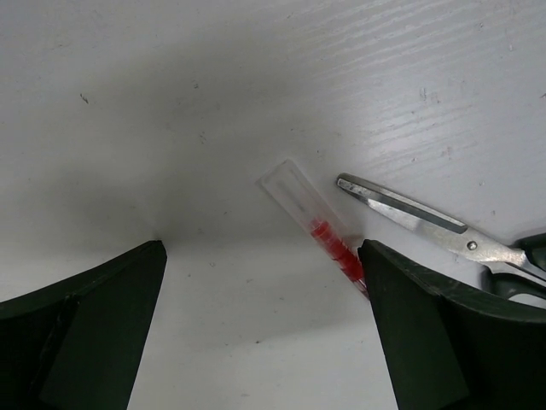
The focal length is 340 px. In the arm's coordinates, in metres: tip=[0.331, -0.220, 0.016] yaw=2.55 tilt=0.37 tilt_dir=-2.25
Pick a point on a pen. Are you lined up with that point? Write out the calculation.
Pen: pixel (328, 238)
Going straight down, the gripper lands at: (262, 245)
Gap right in the image ≈ 0.029 m
Gap up in the image ≈ 0.005 m
Image right, in the arm's axes = (cos(yaw), sin(yaw)) = (cos(2.55), sin(2.55)) = (-0.830, 0.558)
Image up, in the arm's axes = (-sin(yaw), cos(yaw)) = (-0.558, -0.830)
Move = gap right × image right + gap up × image up = 0.029 × (-0.830, 0.558) + 0.005 × (-0.558, -0.830) = (-0.027, 0.012) m
New position = tip + move = (0.331, -0.220) + (-0.027, 0.012) = (0.304, -0.208) m
Length of the move = √((-0.027)² + 0.012²) = 0.030 m
Lined up (within 0.02 m)? 0.030 ≥ 0.02, so no
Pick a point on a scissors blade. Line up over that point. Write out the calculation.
Scissors blade: pixel (409, 213)
Going straight down, the gripper lands at: (262, 245)
Gap right in the image ≈ 0.064 m
Gap up in the image ≈ 0.016 m
Image right, in the arm's axes = (cos(yaw), sin(yaw)) = (cos(2.55), sin(2.55)) = (-0.830, 0.558)
Image up, in the arm's axes = (-sin(yaw), cos(yaw)) = (-0.558, -0.830)
Move = gap right × image right + gap up × image up = 0.064 × (-0.830, 0.558) + 0.016 × (-0.558, -0.830) = (-0.062, 0.022) m
New position = tip + move = (0.331, -0.220) + (-0.062, 0.022) = (0.269, -0.198) m
Length of the move = √((-0.062)² + 0.022²) = 0.066 m
Lined up already (within 0.02 m)? 0.066 ≥ 0.02, so no
